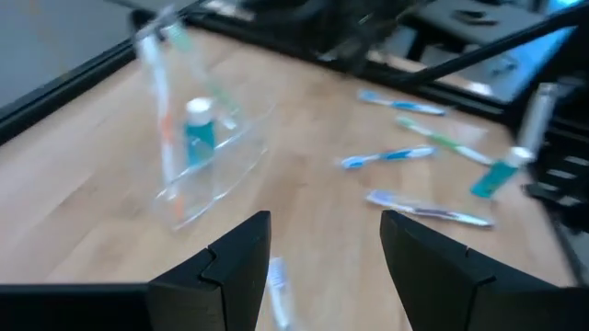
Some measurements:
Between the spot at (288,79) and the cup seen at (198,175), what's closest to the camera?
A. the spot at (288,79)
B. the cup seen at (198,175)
B.
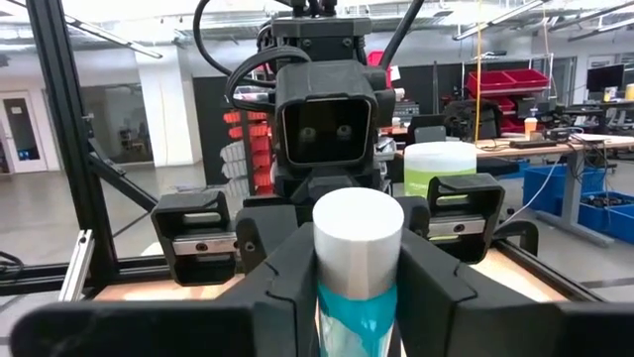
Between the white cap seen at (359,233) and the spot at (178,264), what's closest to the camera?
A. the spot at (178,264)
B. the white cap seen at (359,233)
B.
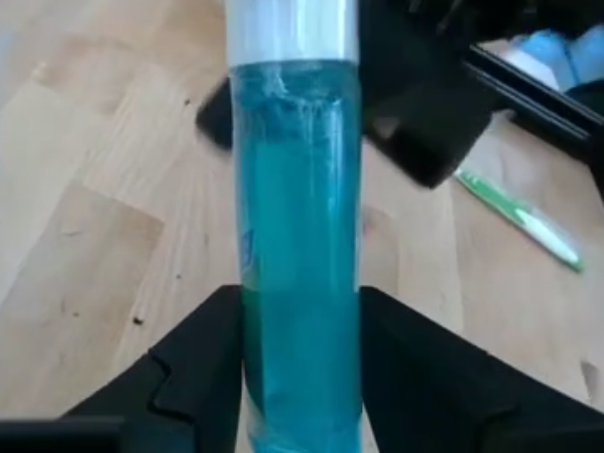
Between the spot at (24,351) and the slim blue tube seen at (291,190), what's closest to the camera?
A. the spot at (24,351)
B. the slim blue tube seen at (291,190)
B.
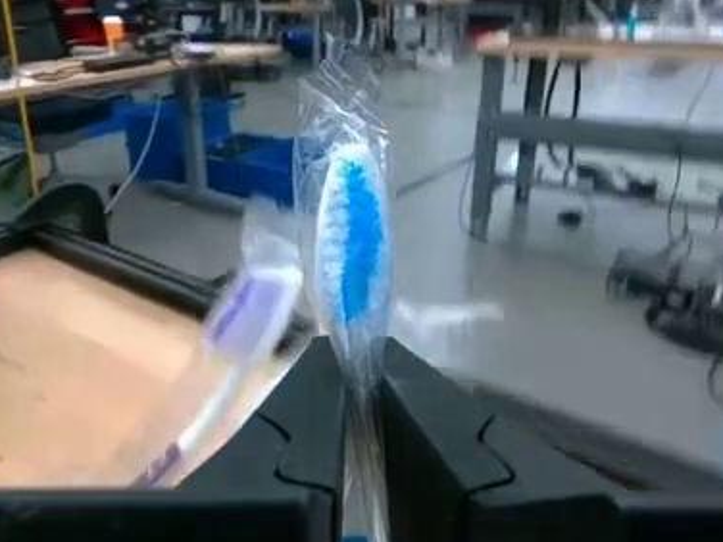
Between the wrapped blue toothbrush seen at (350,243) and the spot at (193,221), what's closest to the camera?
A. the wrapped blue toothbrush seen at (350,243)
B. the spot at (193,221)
A.
